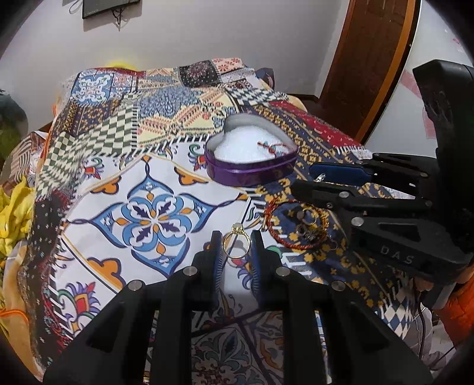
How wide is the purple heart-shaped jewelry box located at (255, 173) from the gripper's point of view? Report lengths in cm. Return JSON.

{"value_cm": 9.8}

